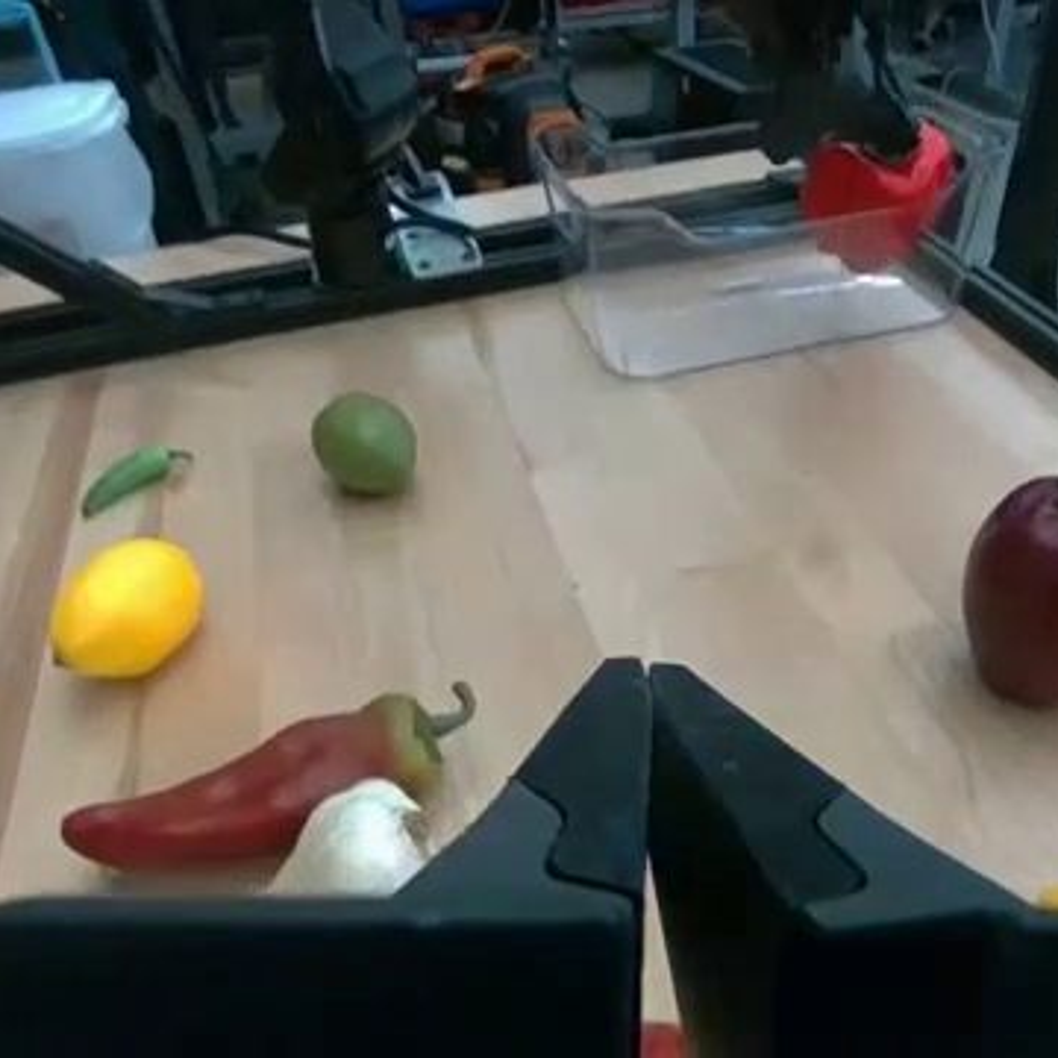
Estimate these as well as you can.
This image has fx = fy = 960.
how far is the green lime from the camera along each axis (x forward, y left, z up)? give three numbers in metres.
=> (0.472, 0.103, 0.052)
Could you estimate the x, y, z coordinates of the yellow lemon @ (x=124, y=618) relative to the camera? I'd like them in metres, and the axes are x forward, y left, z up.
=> (0.379, 0.176, -0.034)
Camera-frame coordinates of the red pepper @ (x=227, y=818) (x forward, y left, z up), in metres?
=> (0.314, 0.112, -0.094)
